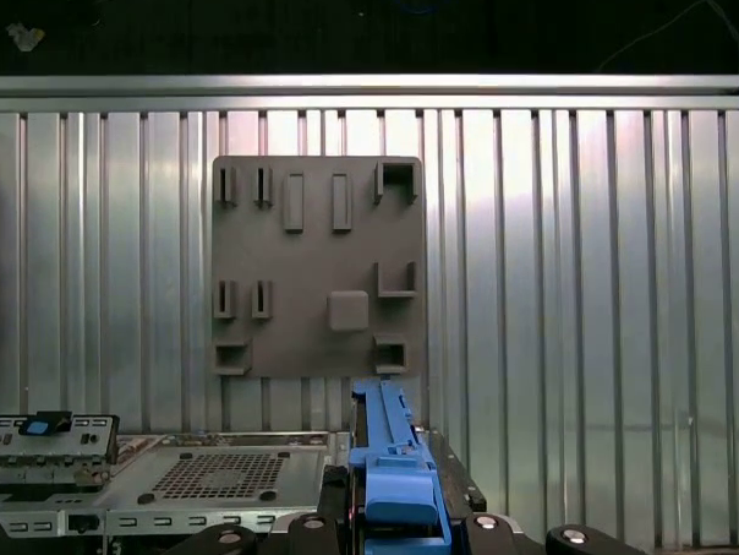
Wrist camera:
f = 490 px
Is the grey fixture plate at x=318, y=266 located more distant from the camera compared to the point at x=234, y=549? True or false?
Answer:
true
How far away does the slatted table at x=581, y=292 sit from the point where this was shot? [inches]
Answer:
19.6
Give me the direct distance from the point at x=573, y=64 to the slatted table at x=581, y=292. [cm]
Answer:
110.8
